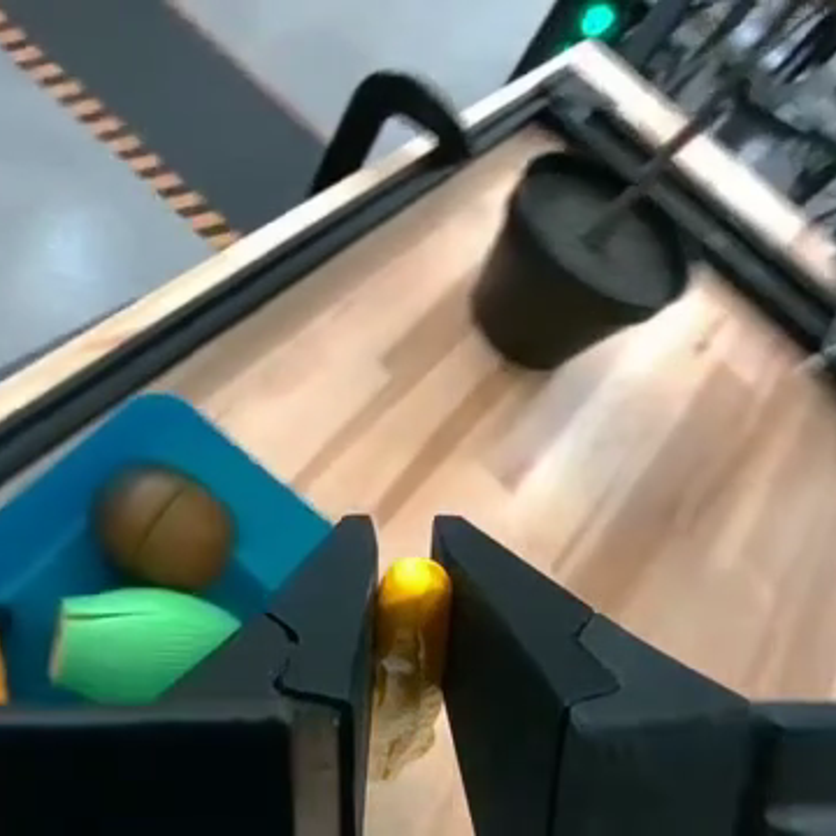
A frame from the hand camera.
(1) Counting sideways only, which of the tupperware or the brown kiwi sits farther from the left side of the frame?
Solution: the brown kiwi
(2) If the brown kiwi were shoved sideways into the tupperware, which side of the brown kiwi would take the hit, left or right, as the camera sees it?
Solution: left
